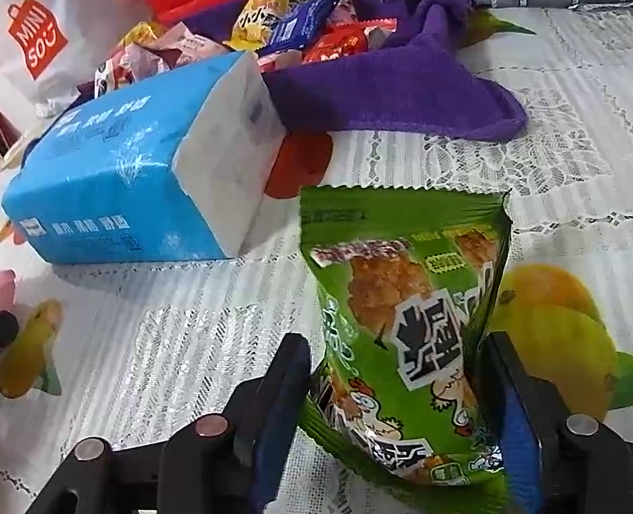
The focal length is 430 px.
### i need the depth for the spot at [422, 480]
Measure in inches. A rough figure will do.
4

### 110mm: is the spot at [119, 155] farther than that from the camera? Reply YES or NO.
YES

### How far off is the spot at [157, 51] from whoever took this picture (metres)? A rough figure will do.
0.27

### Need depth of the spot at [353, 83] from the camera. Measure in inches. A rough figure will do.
8

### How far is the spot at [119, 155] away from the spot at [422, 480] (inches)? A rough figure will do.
6

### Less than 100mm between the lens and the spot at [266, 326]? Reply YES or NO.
NO

